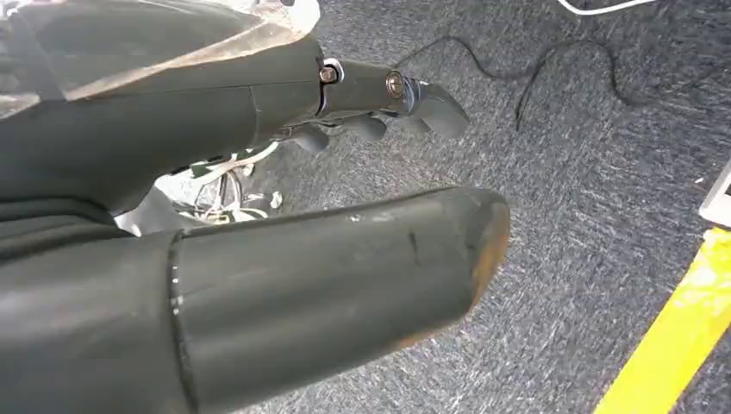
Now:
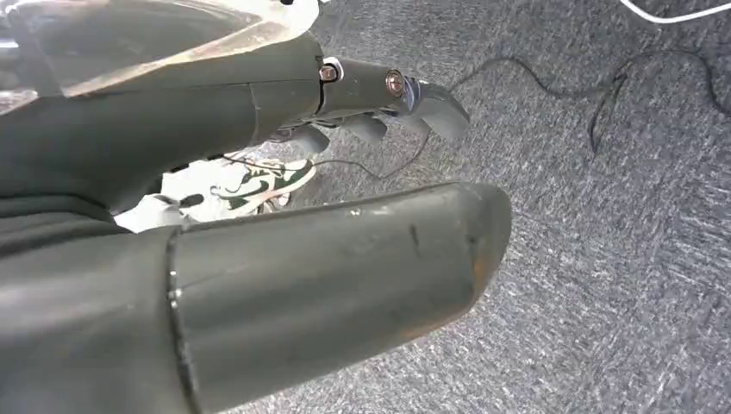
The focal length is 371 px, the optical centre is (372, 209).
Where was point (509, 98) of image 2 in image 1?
[452, 78]
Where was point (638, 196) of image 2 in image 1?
[550, 171]
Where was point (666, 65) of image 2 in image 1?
[582, 54]
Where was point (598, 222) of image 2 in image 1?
[517, 194]
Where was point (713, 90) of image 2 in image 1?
[615, 79]
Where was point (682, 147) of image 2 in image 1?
[587, 128]
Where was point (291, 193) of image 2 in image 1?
[254, 165]
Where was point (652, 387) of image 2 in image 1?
[546, 334]
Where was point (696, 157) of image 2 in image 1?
[597, 138]
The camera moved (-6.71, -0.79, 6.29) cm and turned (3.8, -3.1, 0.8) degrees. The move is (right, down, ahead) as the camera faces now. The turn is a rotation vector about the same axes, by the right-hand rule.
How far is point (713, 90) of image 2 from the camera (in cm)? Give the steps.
In image 1: (615, 79)
Lens distortion: small
Corrected for the turn = (615, 79) rotated by (-3.8, 3.1, -0.8) degrees = (637, 98)
Disparity in x = 637 - 713 = -76 px
Pixels from centre = 637 - 372 = 265 px
Depth = (focal length * move right - pixels from centre * move ahead) / disparity = (371 * (-6.71) - 265 * 6.29) / (-76) = (-2489.41 - 1666.85) / (-76) = -4156.26 / (-76) = 54.7 cm
